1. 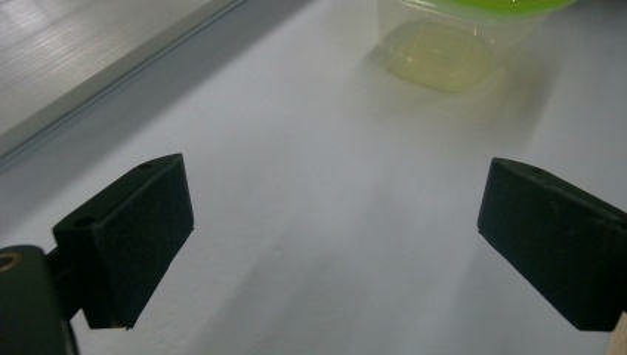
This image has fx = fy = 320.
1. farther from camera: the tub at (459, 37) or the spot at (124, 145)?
The tub at (459, 37)
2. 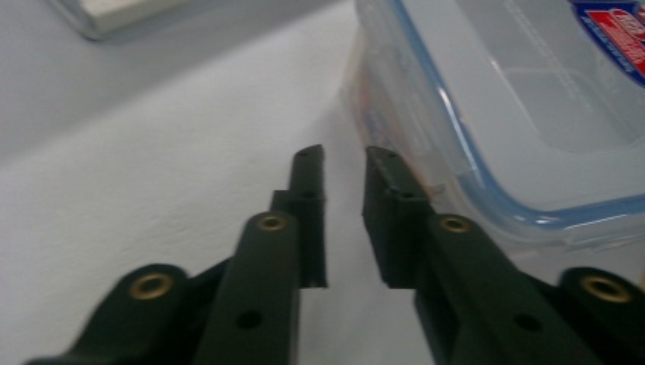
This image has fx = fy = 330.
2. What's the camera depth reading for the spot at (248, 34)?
Approx. 188 mm
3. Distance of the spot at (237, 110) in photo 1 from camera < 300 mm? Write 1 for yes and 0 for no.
1
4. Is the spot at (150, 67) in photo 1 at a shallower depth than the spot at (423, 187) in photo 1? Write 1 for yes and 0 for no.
0
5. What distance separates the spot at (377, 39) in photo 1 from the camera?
Approx. 220 mm
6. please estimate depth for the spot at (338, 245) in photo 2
Approx. 139 mm
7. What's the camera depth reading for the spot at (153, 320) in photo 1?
Approx. 126 mm
